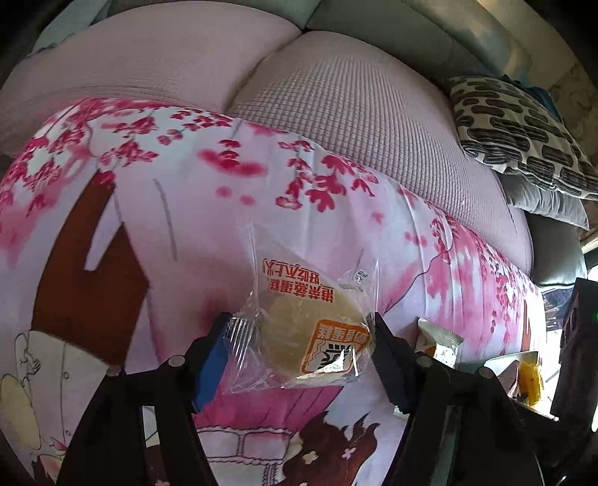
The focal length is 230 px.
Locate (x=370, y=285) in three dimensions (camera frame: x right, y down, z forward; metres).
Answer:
(0.051, 0.019, 0.156)

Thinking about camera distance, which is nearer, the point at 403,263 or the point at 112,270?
the point at 112,270

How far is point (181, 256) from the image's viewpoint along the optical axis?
0.116 meters

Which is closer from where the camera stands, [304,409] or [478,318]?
[304,409]

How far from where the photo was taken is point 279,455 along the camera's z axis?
4.06 inches

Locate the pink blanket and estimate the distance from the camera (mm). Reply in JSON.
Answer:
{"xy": [179, 224], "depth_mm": 121}

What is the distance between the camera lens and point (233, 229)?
0.133 meters

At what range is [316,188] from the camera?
0.542ft

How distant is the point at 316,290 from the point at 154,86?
0.285 metres

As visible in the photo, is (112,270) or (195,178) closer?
(112,270)

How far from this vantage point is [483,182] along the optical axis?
283mm

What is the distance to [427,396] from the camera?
55mm

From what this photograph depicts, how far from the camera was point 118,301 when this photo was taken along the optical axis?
0.093 m

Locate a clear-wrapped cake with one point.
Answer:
(314,337)

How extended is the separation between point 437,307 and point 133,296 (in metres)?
0.225

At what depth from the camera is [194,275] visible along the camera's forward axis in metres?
0.116

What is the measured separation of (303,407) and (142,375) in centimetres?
9.5

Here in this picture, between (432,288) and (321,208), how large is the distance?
12.1 centimetres

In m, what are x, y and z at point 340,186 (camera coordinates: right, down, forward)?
(0.034, -0.056, 0.173)
